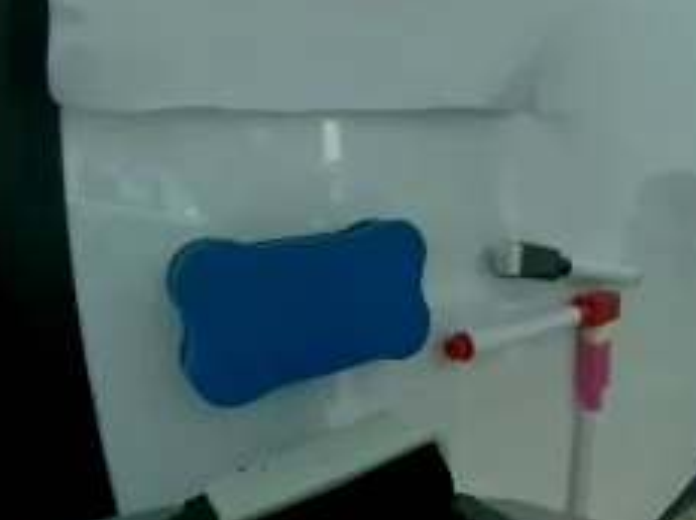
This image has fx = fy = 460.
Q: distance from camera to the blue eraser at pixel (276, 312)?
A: Approx. 4.4 in
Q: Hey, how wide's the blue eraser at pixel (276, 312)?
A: Approx. 1.4 in
